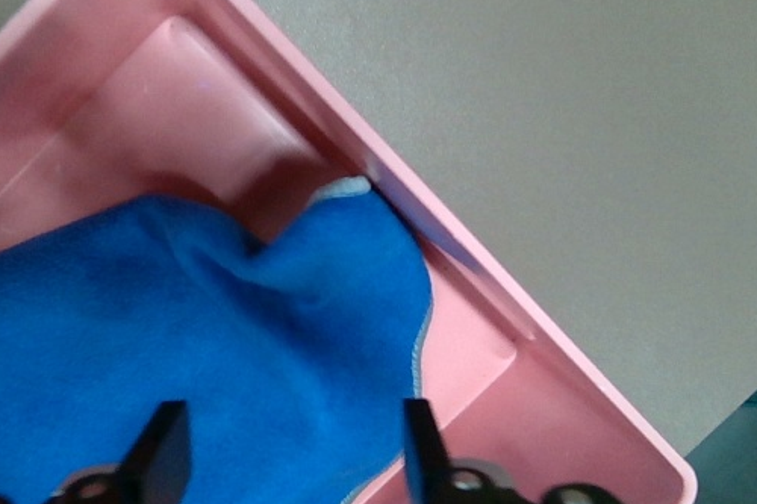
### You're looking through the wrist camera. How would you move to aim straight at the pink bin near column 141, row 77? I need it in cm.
6.3 left / 10.3 up

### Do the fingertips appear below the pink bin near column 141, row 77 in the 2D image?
yes

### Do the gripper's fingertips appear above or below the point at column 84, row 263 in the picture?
below

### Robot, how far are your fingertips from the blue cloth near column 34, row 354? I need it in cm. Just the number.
13.0

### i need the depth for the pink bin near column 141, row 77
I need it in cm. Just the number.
22.4

